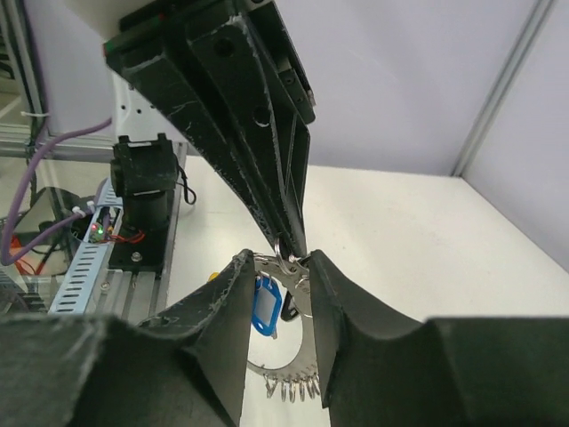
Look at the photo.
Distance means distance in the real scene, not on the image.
A straight line from the spot at pixel x=116, y=290 to the spot at pixel x=314, y=49 would be 59.0 cm long.
A straight line from the spot at pixel x=394, y=206 to the spot at pixel x=476, y=277 would be 21.2 cm long.
A straight line from the spot at pixel x=356, y=28 to the spot at pixel x=503, y=49 would be 35.6 cm long.
The spot at pixel x=254, y=149 has a depth from the camera of 16.1 cm.
The spot at pixel x=476, y=277 has a depth from the camera of 57.5 cm.
Along the camera's viewing axis, the spot at pixel x=314, y=49 is 71.6 cm out.
Of the spot at pixel x=116, y=290 and the spot at pixel x=503, y=49, the more distant from the viewpoint is the spot at pixel x=503, y=49.
